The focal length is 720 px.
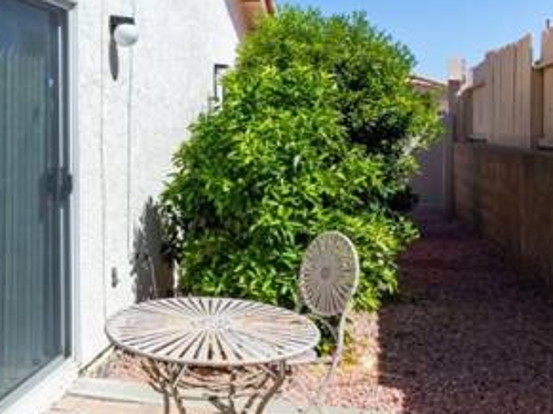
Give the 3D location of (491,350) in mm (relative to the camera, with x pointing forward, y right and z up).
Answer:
(7227, 1899, -1274)

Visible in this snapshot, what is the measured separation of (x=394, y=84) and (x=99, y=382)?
5383 mm

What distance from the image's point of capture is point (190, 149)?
273 inches

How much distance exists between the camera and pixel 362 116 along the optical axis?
885 centimetres

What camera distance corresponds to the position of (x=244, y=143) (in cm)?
649

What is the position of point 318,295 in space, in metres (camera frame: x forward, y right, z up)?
(4.89, 0.24, -0.56)

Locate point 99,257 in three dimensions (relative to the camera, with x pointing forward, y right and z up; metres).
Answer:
(5.70, -1.44, -0.40)

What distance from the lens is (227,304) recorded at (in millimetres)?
4573

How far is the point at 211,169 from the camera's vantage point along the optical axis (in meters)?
6.61

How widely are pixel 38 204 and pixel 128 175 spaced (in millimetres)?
1542

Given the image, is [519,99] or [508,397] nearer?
[508,397]

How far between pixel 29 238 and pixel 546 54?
7.93m

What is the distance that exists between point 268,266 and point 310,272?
4.84 feet

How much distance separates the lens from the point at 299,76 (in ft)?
23.9

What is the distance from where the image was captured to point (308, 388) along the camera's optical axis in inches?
230

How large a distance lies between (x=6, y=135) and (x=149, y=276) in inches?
120

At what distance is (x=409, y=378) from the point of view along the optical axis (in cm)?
638

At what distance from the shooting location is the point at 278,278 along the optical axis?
20.8 ft

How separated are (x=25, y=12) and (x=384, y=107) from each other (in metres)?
5.28
